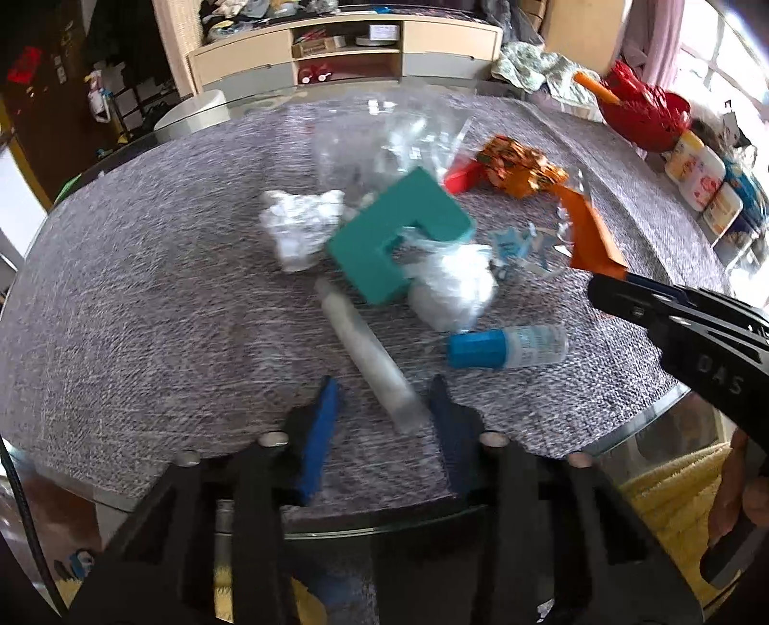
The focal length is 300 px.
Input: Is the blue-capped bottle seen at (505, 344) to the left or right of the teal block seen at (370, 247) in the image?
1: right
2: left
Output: 1: right
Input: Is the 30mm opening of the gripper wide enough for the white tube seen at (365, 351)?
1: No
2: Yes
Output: 2: Yes
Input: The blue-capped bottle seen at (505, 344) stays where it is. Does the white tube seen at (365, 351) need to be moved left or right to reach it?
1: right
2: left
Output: 1: right
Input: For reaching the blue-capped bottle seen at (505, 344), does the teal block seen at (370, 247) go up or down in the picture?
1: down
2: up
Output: 1: down
